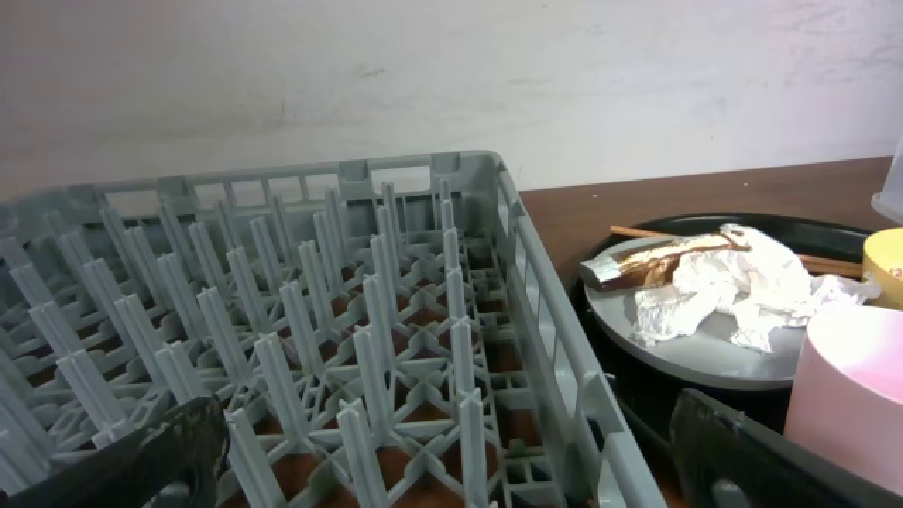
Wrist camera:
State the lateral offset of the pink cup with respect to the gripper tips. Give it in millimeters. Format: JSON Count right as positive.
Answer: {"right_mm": 178}
